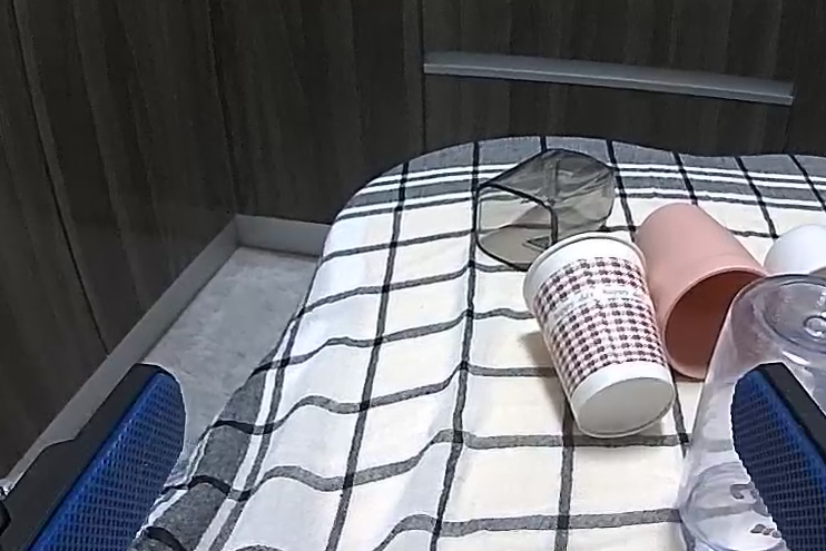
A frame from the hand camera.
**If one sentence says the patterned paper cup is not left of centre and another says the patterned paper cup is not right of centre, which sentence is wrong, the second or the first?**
The second

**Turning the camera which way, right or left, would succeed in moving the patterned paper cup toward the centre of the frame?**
Right

